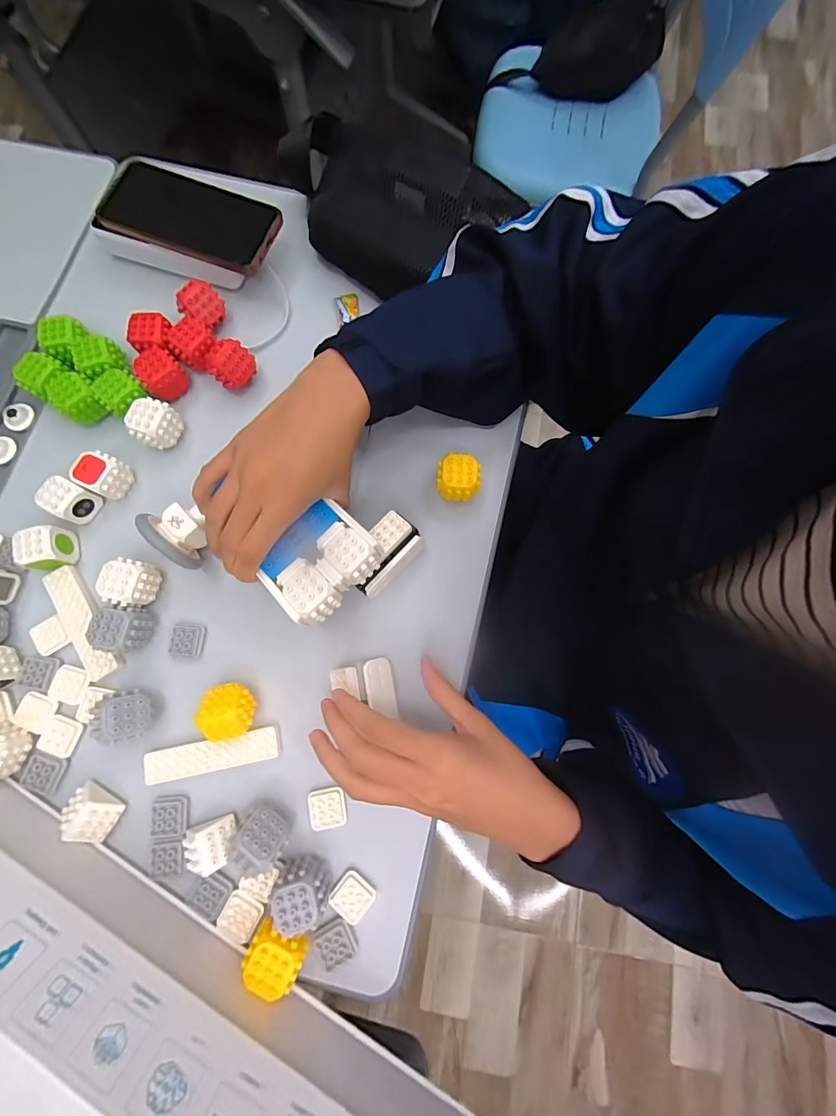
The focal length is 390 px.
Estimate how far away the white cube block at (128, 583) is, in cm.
32.5
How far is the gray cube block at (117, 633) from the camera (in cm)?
31.6
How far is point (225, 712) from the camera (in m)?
0.286
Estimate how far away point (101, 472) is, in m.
0.331
